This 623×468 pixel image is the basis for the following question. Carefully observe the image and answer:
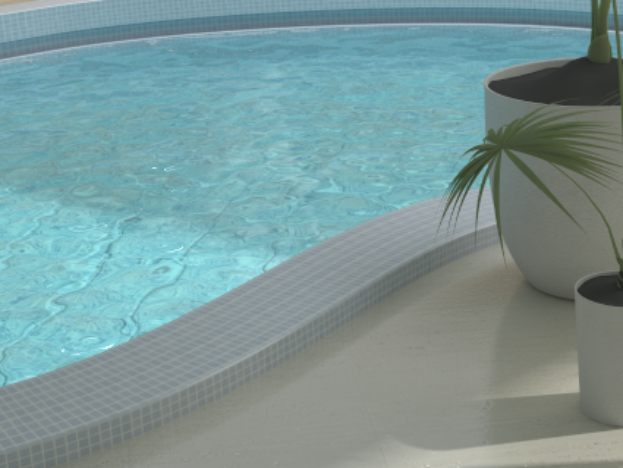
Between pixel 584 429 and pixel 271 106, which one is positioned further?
pixel 271 106

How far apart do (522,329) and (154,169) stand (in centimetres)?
307

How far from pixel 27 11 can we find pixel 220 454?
6.75 m

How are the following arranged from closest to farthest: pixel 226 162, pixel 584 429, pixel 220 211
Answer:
pixel 584 429, pixel 220 211, pixel 226 162

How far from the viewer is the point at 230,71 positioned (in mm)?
8588

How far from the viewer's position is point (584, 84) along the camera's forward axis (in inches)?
150

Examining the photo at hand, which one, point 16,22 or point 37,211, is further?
point 16,22

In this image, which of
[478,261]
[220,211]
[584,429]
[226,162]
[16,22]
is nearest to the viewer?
[584,429]

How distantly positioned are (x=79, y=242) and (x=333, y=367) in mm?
2161

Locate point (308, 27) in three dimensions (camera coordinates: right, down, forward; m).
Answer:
(-0.02, -1.58, 9.89)

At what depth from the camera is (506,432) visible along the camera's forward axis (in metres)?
3.26

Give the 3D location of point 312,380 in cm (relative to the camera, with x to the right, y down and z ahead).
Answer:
(0, 40, 357)

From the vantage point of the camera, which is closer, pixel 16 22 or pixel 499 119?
pixel 499 119

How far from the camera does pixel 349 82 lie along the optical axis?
26.5ft

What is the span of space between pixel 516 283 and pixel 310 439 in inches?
46.1

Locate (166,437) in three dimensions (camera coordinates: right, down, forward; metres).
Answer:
(-0.37, 0.52, 3.30)

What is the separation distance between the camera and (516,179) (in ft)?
12.7

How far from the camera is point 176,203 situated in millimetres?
5958

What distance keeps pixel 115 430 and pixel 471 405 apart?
3.01ft

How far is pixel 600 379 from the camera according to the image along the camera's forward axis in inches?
127

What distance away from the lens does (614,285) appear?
3.24 meters

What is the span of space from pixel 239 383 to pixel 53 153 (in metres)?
3.63

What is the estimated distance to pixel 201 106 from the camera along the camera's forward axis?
7.70 metres
